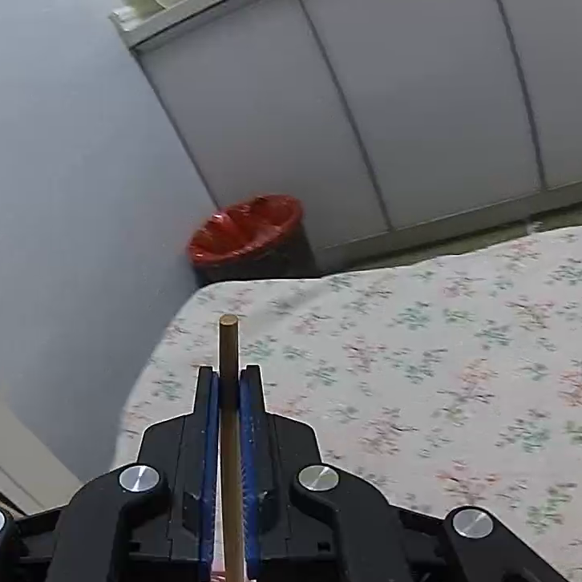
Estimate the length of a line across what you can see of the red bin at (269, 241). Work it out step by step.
True span ≈ 25.9 cm
Edges: (188, 243), (305, 234)
Span in the image = sqrt((305 - 188)^2 + (243 - 234)^2) = 117 px
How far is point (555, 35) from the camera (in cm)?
78.8
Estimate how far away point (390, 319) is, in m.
0.565
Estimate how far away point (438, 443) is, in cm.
40.2
